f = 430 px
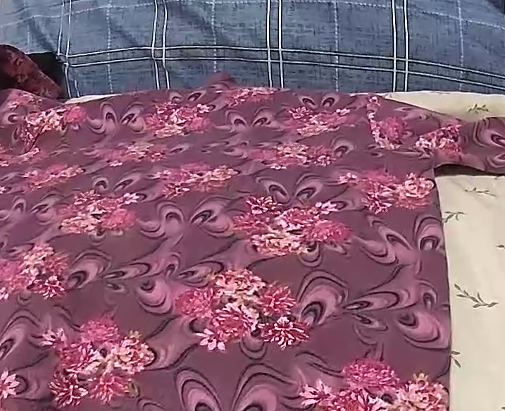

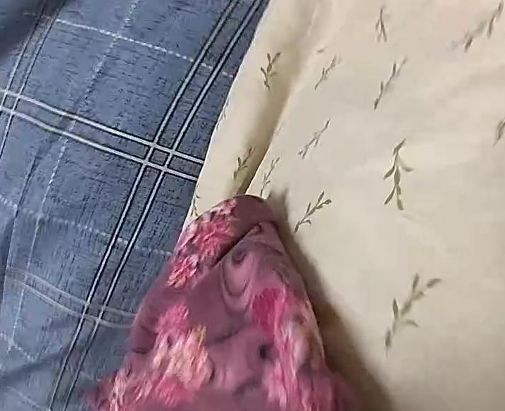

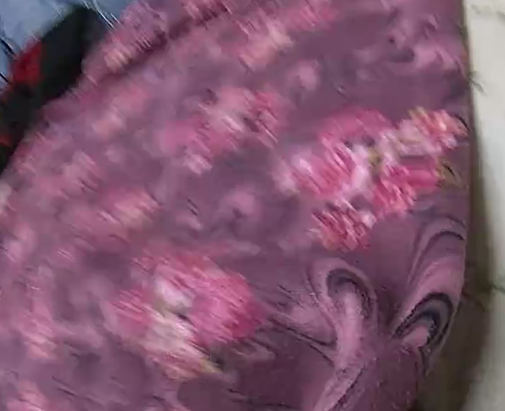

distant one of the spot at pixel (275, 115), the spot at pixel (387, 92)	the spot at pixel (275, 115)
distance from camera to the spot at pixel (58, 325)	22.3 centimeters
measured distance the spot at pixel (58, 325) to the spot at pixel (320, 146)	17.2 centimeters
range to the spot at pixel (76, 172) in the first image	37.7 centimeters
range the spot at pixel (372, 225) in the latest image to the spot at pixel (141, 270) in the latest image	11.3 centimeters
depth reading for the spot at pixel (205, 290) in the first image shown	23.5 centimeters
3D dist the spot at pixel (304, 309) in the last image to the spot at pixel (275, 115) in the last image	9.5 centimeters
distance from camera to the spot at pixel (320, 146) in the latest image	16.0 centimeters
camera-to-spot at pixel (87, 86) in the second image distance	32.4 centimeters
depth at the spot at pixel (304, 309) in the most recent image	13.2 centimeters
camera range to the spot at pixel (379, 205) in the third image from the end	28.5 centimeters
